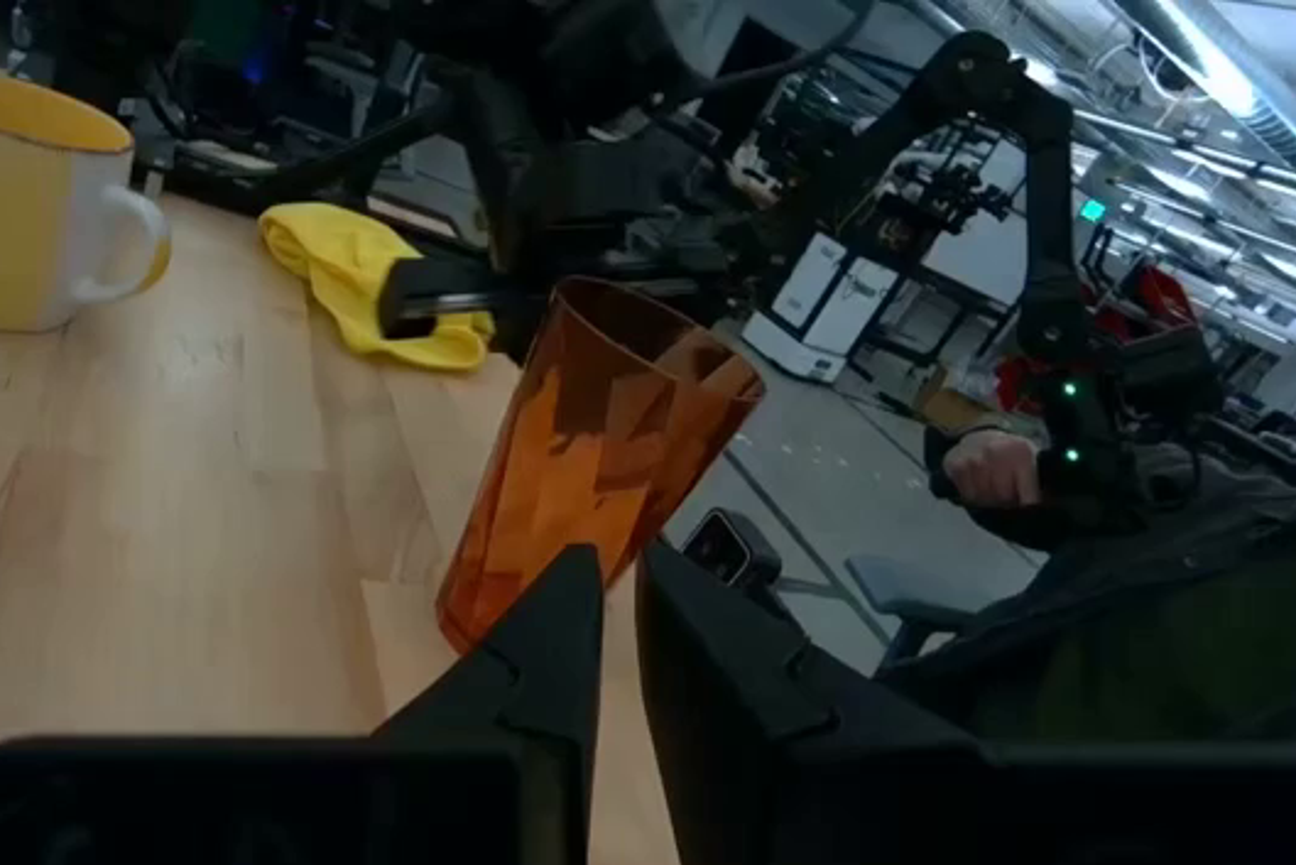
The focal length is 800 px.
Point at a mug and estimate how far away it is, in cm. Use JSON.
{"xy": [25, 199], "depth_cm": 35.2}
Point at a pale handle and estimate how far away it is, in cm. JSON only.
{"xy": [123, 204], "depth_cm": 38.0}
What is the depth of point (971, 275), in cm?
427.1
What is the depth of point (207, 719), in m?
0.27
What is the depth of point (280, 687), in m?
0.29
